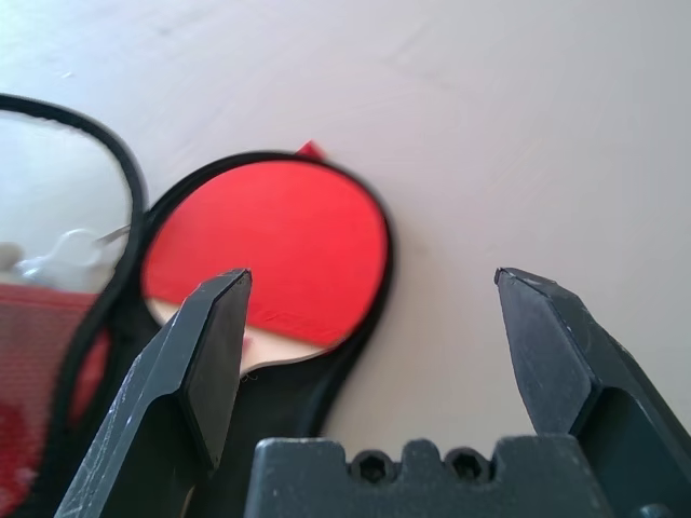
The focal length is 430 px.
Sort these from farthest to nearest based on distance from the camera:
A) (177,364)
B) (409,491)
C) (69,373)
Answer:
(69,373) → (177,364) → (409,491)

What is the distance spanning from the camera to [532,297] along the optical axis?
104 mm

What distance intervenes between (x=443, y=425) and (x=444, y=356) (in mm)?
40

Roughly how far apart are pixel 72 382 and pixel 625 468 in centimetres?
23.8

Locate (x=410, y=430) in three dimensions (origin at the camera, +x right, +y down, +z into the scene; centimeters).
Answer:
(3.7, 9.1, 22.4)

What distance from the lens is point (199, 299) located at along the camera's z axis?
98mm

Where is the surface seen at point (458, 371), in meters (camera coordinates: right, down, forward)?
(0.068, 0.065, 0.245)

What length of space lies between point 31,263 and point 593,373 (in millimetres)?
327

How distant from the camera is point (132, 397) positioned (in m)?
0.073

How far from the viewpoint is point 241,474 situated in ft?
0.654

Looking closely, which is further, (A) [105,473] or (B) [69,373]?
(B) [69,373]

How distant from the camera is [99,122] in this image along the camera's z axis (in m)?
0.382

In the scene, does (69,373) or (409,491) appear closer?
(409,491)

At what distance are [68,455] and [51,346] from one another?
58mm

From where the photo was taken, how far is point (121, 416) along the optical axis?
7.0 cm

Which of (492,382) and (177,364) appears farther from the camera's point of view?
(492,382)

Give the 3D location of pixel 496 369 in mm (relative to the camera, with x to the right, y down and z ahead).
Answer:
(91, 64, 246)

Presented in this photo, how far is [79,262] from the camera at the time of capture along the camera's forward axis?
0.934ft

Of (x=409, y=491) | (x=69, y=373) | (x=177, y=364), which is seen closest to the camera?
(x=409, y=491)

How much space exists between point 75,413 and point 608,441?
229mm

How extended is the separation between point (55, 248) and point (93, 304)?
0.082 meters

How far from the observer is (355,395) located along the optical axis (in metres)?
0.233

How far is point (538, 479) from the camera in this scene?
2.24 inches
